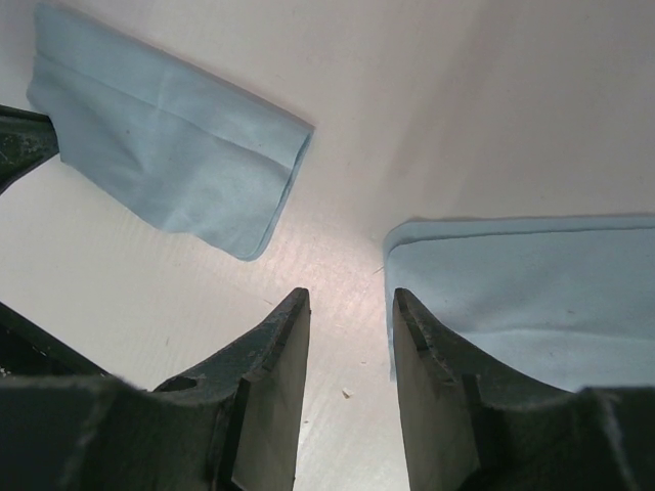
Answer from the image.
Query: Tell which is farther away: pixel (285, 239) or pixel (181, 345).
Result: pixel (181, 345)
Query: I want to know how far pixel (202, 280) is from the camera. No need to be exact.
Result: about 212 mm
Query: So how far is pixel (181, 345) from pixel (285, 239)? No need to be exact.
Result: about 83 mm
Query: Determine whether pixel (54, 234) is positioned at a distance of less than 90 mm from the camera. Answer yes or no.
Result: no
Query: Could you estimate how far pixel (247, 70) is from the camera? No need to be exact.
Result: about 179 mm
